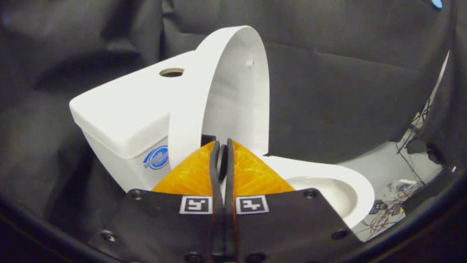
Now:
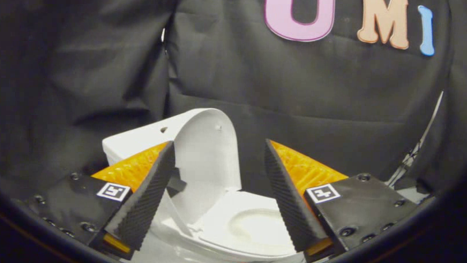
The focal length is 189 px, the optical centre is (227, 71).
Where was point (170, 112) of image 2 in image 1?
[167, 54]
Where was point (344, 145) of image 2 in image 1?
[367, 92]
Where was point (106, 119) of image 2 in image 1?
[82, 70]
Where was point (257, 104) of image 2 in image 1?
[273, 40]
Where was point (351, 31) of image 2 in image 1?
out of view
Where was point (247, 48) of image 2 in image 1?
out of view
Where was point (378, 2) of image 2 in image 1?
out of view
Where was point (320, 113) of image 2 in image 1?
[344, 52]
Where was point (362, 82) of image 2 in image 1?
[383, 21]
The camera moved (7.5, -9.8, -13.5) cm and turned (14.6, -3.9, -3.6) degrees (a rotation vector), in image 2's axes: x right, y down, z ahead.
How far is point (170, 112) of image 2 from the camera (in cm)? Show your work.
In image 1: (167, 54)
Lens distortion: too large to triangulate
Depth by eye: about 70.7 cm
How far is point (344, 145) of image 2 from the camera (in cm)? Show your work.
In image 1: (367, 92)
Lens distortion: too large to triangulate
Depth by eye: about 65.3 cm
